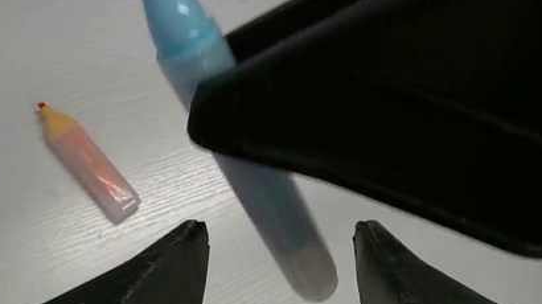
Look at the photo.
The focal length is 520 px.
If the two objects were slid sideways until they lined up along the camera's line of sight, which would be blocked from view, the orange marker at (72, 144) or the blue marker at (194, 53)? the orange marker
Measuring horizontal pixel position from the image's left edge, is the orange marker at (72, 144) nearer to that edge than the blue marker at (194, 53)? yes
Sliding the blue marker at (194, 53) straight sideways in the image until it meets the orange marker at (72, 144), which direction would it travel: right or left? left
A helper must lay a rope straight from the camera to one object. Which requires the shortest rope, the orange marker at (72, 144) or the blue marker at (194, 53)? the blue marker
